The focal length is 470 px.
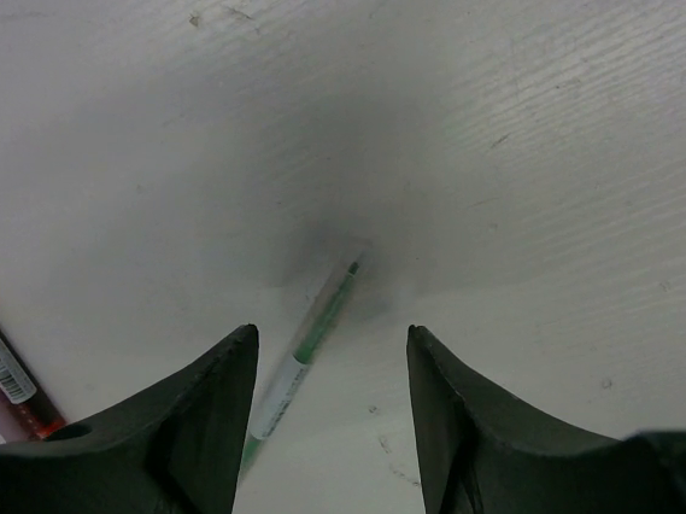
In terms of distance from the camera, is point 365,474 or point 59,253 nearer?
point 59,253

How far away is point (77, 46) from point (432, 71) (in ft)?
0.319

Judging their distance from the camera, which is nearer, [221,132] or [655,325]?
[221,132]

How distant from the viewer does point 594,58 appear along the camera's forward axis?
120 mm

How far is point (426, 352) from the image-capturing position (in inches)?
4.50

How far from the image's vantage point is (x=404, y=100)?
130 millimetres

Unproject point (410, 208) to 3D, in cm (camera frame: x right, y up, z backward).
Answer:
(2.1, 1.5, -14.7)

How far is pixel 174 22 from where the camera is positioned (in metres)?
0.125

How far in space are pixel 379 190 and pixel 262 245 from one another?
0.144 feet

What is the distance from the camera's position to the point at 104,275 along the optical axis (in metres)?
0.170

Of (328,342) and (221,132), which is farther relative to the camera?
(328,342)

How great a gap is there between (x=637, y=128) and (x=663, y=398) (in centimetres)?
11.6

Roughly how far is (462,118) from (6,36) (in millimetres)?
127

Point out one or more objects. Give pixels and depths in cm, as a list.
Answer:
- green pen (300,355): 18.3 cm

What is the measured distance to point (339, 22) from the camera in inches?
4.78

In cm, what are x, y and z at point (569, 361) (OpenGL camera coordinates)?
(8.6, -4.0, -17.4)

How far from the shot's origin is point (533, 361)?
17.5 cm

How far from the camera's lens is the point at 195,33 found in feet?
0.413
